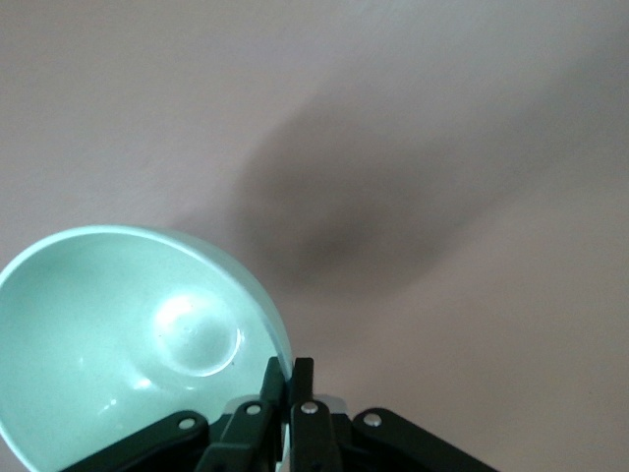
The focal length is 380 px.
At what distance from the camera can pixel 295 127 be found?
0.237 meters

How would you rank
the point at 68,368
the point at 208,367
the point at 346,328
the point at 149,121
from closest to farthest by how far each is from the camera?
the point at 68,368 < the point at 208,367 < the point at 149,121 < the point at 346,328

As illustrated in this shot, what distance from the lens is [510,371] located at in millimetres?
284

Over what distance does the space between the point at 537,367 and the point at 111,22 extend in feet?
1.213

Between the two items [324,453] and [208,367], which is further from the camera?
[208,367]

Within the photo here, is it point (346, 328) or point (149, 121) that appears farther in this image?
point (346, 328)

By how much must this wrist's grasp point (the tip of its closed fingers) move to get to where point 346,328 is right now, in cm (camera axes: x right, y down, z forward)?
(3.3, 0.9, 12.3)

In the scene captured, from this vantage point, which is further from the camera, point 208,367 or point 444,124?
point 444,124

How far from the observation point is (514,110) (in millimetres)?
220

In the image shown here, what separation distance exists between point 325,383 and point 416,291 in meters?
0.108

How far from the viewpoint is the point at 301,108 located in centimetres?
23.2

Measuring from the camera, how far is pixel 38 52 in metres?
0.237

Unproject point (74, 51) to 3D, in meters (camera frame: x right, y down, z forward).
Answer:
(-0.151, -0.116, 0.235)

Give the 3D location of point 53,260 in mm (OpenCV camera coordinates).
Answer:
(-105, 9, 150)

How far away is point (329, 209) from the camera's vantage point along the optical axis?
254 millimetres

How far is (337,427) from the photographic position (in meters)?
0.114

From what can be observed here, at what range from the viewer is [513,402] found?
0.294 meters

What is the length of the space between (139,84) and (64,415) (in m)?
0.190

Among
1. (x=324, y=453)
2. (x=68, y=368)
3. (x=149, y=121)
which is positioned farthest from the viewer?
(x=149, y=121)

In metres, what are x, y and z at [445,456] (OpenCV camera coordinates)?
(0.032, 0.054, 0.093)

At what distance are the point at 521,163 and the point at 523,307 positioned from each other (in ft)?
0.334

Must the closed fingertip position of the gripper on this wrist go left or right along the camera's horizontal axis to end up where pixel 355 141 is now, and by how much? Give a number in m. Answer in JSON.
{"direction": "right", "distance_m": 0.035}

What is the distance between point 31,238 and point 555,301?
386 mm

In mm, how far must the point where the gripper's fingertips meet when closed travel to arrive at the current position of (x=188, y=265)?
69

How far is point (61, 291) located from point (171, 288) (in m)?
0.046

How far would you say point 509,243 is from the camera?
0.249 metres

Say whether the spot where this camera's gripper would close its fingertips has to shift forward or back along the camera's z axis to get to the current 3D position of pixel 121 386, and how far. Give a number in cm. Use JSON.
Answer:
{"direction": "forward", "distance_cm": 2.4}
